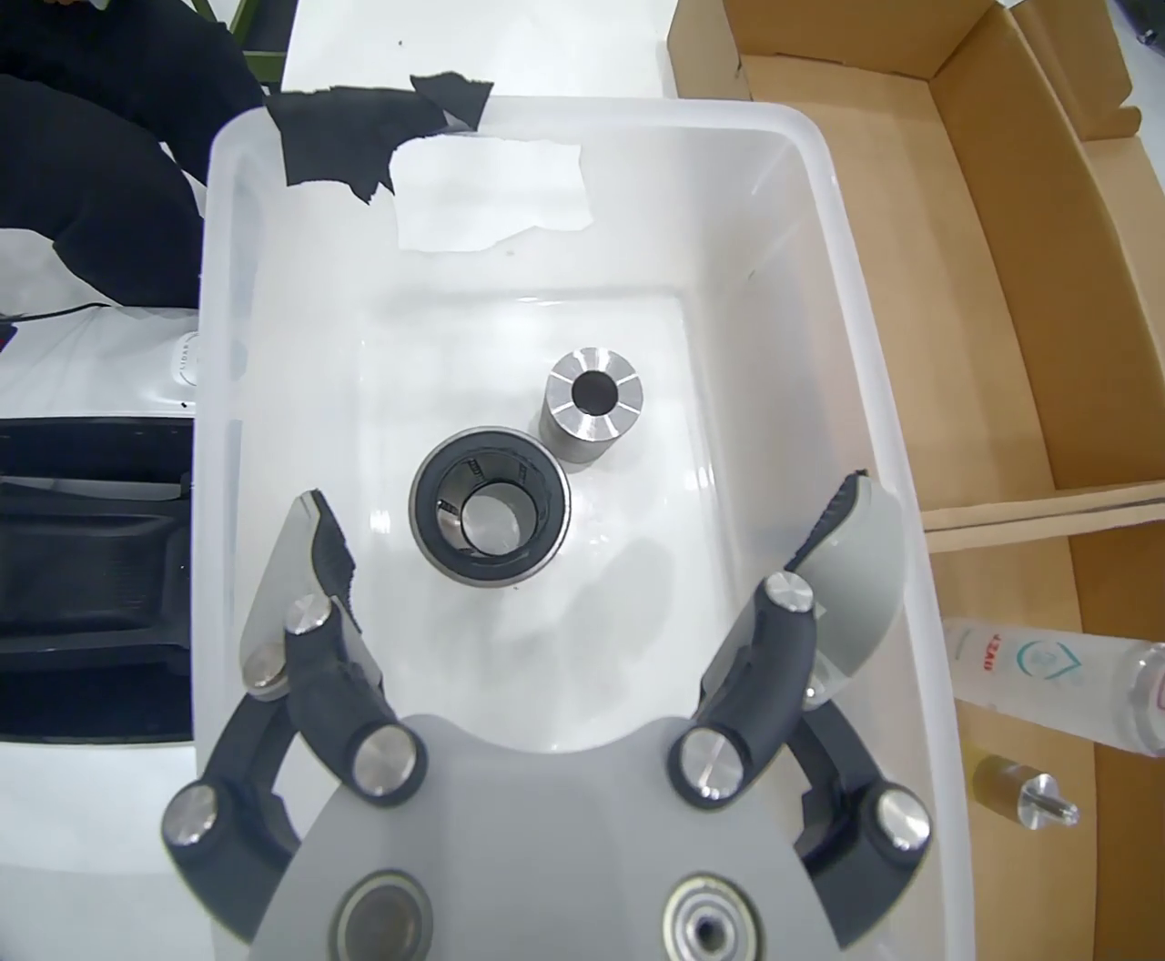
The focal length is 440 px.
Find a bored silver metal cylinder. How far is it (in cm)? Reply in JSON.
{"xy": [592, 401], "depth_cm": 16.8}
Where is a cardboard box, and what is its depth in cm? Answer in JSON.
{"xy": [1005, 201], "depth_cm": 24.6}
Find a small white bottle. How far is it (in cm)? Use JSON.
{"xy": [1021, 672], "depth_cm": 15.9}
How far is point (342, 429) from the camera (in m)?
0.200
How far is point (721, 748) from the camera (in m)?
0.057
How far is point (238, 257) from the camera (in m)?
0.125
